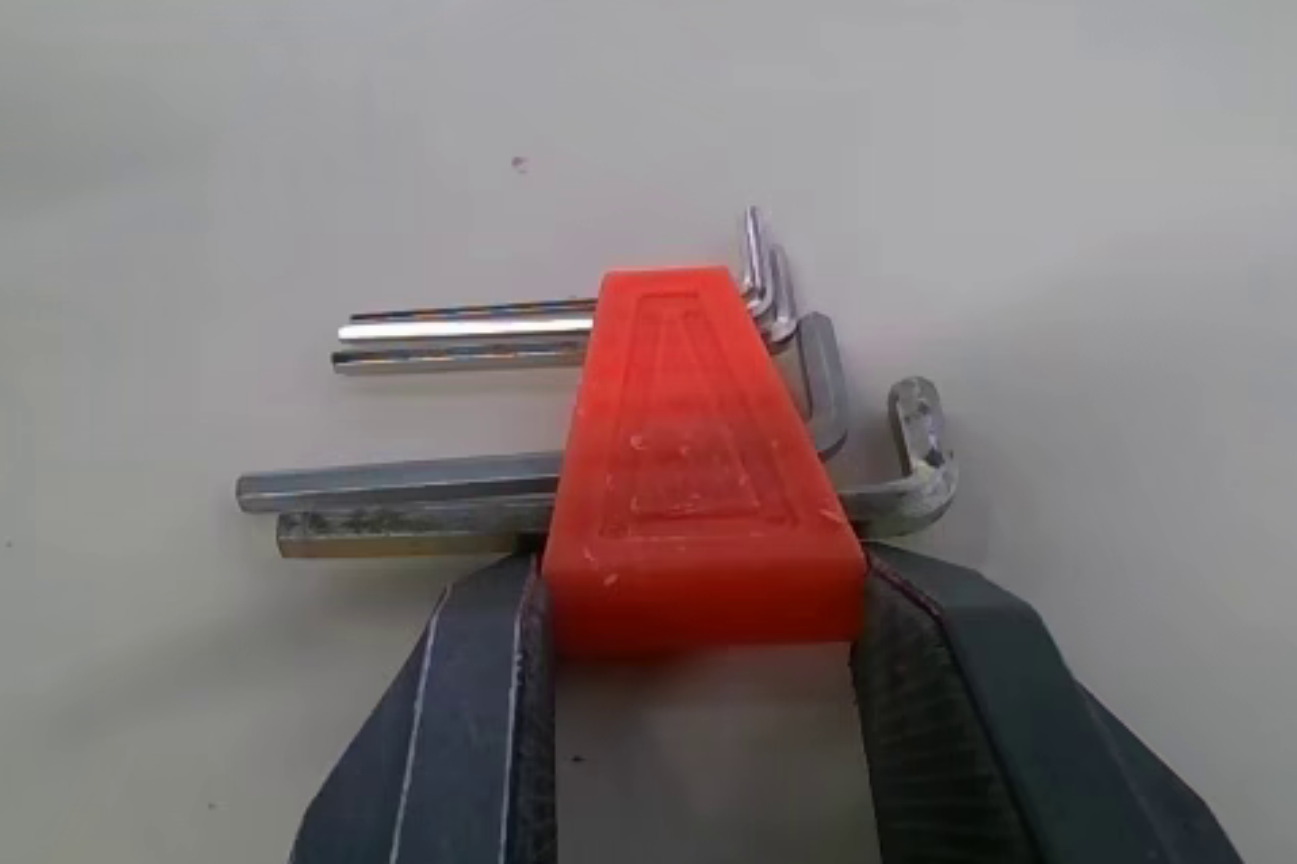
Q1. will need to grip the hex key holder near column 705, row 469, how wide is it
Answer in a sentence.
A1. The hex key holder near column 705, row 469 measures 0.9 in across.

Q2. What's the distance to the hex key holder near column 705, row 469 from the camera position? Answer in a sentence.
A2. Looking through the camera, the hex key holder near column 705, row 469 is about 3.8 in away.

